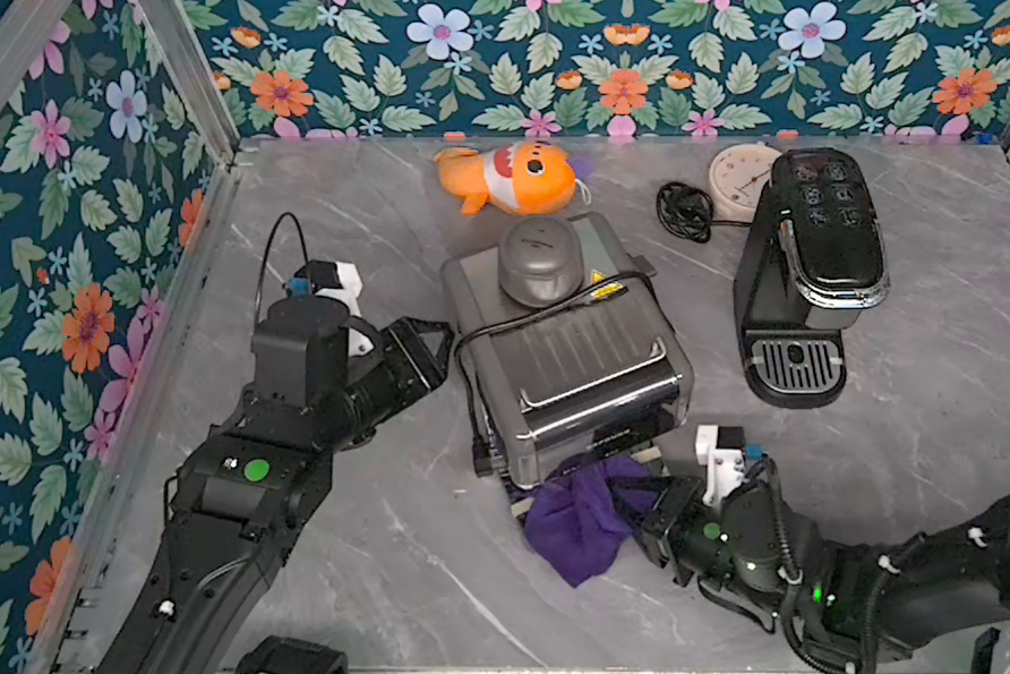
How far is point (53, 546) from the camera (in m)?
0.88
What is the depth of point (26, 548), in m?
0.85
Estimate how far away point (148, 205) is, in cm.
108.3
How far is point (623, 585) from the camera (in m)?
0.84
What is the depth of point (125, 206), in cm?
102.7
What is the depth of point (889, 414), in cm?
95.5
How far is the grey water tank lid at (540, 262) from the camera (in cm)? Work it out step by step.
Physical size ≈ 8.3 cm
Opposite edges: (540, 215), (540, 310)
Size in the image = 310 − 215 = 95 px
Focal length ≈ 830 px
Depth = focal length × physical size / size in the image = 830 × 8.3 / 95 = 72.5 cm
